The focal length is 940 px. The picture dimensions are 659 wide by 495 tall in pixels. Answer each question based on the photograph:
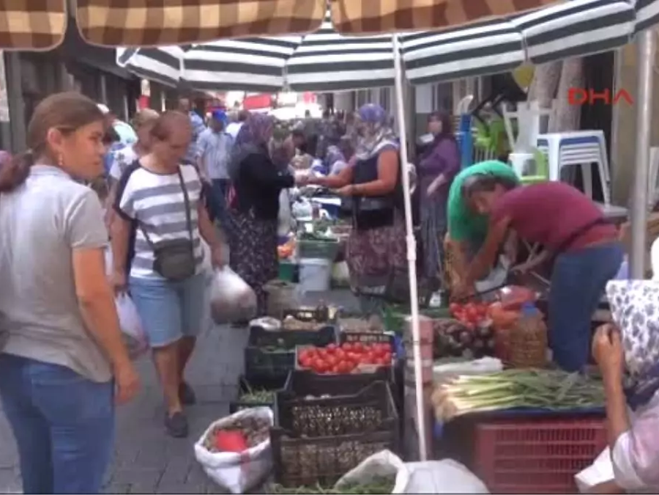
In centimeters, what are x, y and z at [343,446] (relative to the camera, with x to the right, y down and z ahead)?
(6, 84, 400)

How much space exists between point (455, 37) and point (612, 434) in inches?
179

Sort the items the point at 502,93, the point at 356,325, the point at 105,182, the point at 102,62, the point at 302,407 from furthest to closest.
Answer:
the point at 102,62, the point at 502,93, the point at 105,182, the point at 356,325, the point at 302,407

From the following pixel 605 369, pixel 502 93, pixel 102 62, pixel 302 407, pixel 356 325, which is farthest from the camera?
pixel 102 62

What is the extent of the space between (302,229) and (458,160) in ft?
8.56

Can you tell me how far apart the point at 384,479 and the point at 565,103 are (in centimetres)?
793

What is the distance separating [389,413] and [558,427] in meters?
0.86

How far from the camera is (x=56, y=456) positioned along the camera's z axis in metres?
2.91

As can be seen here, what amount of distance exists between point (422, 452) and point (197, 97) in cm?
1812

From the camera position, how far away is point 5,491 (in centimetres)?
203

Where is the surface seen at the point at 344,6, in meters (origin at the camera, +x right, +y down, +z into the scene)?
(0.06, -0.94, 3.67)

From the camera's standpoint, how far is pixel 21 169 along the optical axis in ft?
10.2

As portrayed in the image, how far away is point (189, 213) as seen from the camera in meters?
5.39

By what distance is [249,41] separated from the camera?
720cm

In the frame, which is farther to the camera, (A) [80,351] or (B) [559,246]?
(B) [559,246]

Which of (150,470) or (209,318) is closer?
(150,470)

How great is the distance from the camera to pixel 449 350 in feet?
16.5

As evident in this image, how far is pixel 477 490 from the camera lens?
1.88 metres

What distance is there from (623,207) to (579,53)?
303 centimetres

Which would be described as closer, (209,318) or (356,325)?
(356,325)

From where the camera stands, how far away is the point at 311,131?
26949 millimetres

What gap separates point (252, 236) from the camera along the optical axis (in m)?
8.13

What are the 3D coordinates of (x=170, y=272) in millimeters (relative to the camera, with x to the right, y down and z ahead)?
(-881, 138, 5236)
